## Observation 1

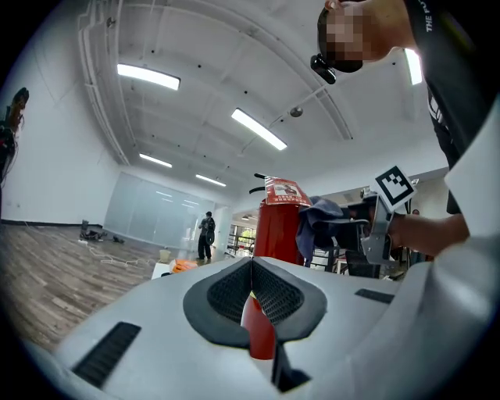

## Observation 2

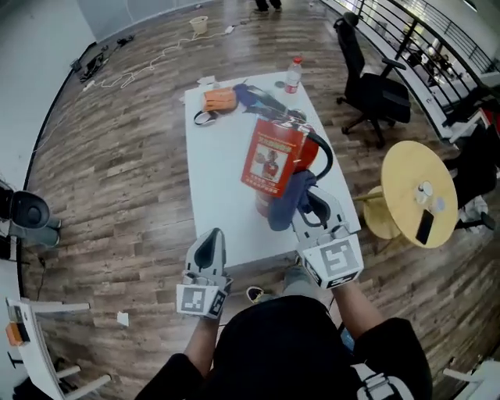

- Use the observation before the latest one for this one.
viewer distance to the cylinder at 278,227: 0.25 metres
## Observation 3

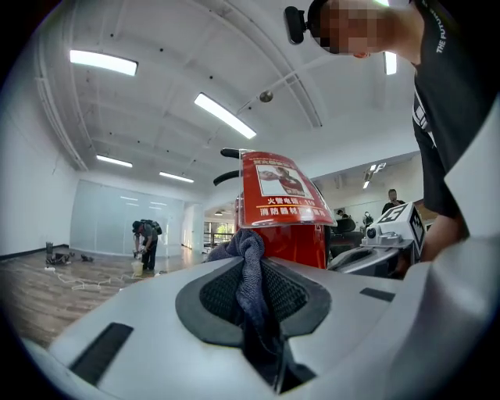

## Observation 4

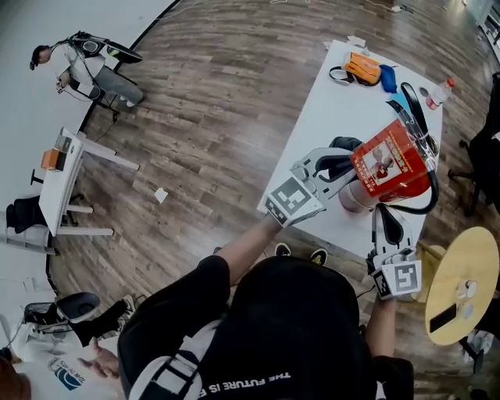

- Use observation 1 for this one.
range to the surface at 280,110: 2.23 metres
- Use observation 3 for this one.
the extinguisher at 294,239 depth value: 0.12 metres
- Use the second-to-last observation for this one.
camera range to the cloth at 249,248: 0.10 metres
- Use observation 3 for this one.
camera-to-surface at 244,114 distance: 2.48 metres
